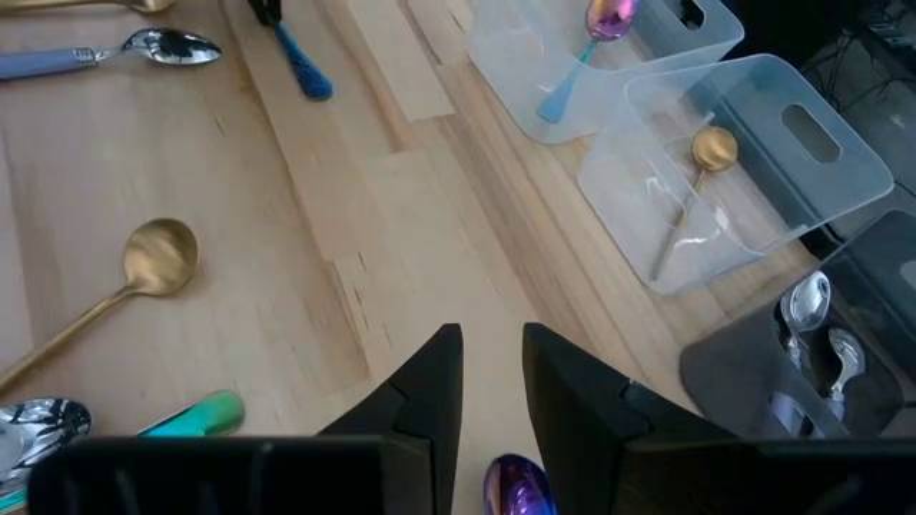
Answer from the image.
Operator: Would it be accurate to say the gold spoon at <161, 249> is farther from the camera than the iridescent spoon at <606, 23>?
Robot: no
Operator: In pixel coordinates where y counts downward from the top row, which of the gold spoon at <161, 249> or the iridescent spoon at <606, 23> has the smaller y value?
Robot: the iridescent spoon
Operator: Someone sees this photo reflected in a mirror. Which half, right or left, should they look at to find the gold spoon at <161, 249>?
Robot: right
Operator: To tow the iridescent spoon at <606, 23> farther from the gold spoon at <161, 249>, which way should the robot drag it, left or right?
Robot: right
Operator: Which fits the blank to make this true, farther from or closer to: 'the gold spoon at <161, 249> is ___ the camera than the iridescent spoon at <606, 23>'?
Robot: closer to
